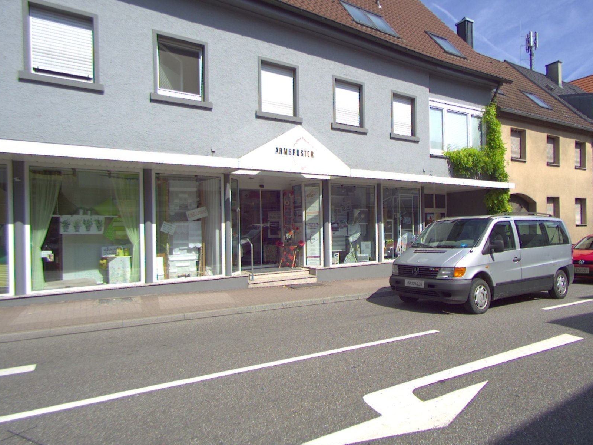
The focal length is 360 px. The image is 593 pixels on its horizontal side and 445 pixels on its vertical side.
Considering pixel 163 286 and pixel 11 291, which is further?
pixel 163 286

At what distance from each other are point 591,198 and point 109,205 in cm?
2176

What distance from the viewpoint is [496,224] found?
7.82 metres

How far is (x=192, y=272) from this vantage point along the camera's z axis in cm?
854

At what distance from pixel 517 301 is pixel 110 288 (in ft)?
27.4

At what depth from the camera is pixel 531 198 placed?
15.8 meters

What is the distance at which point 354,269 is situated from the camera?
35.9ft

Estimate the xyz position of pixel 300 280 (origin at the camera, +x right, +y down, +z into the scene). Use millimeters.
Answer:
(90, 1485, 9762)

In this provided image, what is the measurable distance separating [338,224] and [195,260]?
15.1ft

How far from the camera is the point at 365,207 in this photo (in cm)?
1234

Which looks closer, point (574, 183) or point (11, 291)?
point (11, 291)

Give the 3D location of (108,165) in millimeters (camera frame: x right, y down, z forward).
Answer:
(-3938, -1146, 7674)

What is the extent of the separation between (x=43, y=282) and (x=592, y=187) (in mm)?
23143

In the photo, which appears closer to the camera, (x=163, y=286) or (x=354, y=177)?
(x=163, y=286)

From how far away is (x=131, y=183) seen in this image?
26.6 feet

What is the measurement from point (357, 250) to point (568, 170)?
12863mm

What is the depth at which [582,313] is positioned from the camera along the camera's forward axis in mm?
6080

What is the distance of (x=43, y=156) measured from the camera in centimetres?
709

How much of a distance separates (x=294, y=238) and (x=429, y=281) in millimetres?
4913

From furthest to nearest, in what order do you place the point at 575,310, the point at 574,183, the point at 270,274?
1. the point at 574,183
2. the point at 270,274
3. the point at 575,310

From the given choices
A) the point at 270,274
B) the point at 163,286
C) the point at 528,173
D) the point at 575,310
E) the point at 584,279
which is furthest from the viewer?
the point at 528,173

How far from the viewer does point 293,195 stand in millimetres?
11181

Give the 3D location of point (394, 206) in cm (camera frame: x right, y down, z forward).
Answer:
(353, -55, 1319)
